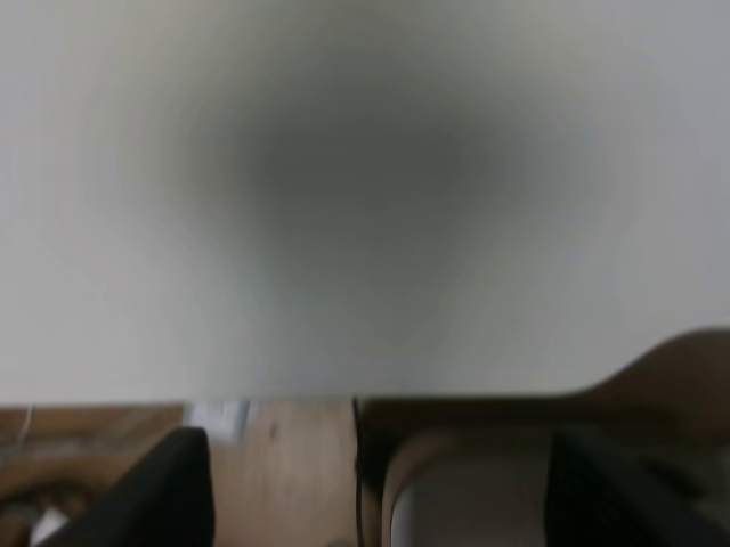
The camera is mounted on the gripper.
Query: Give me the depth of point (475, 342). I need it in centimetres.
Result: 27.1 centimeters
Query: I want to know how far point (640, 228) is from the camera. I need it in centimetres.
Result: 27.5 centimeters
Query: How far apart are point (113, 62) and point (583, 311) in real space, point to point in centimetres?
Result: 20.3 centimeters
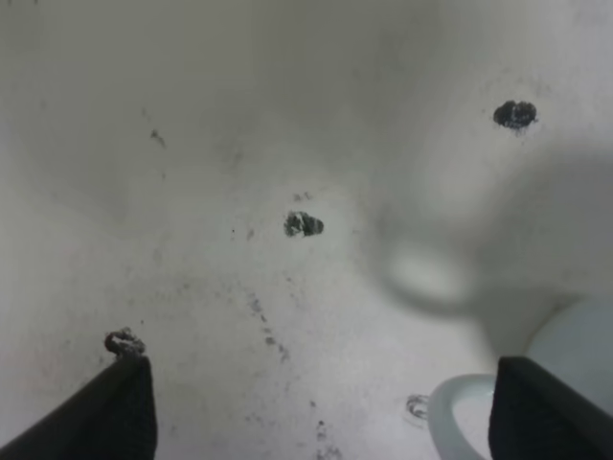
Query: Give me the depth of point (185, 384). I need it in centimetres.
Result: 18.8 centimeters
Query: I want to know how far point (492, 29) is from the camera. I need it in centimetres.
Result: 17.2 centimeters
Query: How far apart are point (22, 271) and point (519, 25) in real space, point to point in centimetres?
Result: 16.3 centimeters
